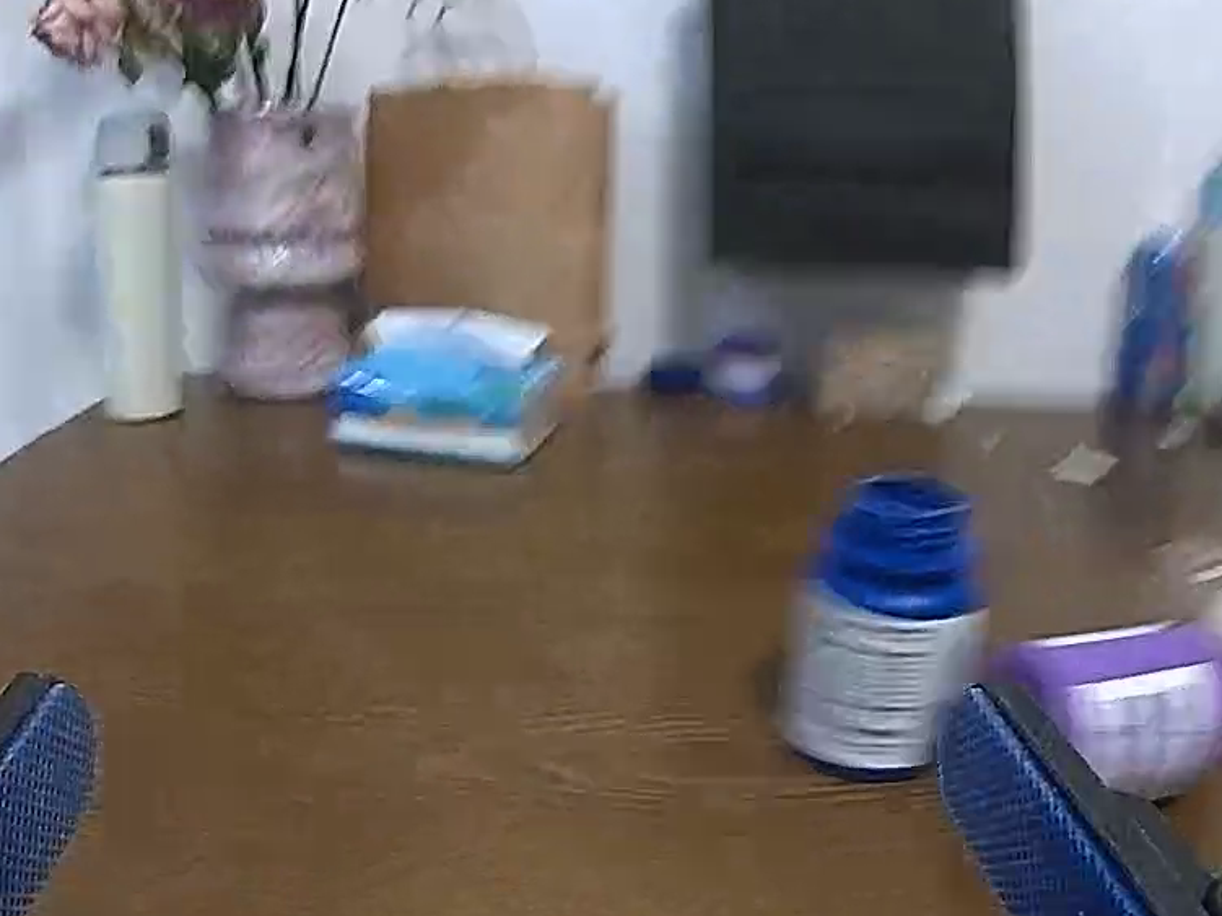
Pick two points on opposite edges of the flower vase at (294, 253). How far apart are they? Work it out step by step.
Actual span ≈ 13.0 cm
Edge pixels: (204, 253), (362, 253)
Span in the image = 362 - 204 = 158 px
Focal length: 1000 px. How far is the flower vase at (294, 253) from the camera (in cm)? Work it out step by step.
Depth = focal length · actual span / span in the image = 1000 · 13.0 / 158 = 82.3 cm
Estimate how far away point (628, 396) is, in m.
0.856
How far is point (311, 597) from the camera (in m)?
0.462
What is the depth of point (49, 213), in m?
0.906
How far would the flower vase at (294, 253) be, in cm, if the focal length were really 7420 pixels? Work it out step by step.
Depth = focal length · actual span / span in the image = 7420 · 13.0 / 158 = 610.5 cm
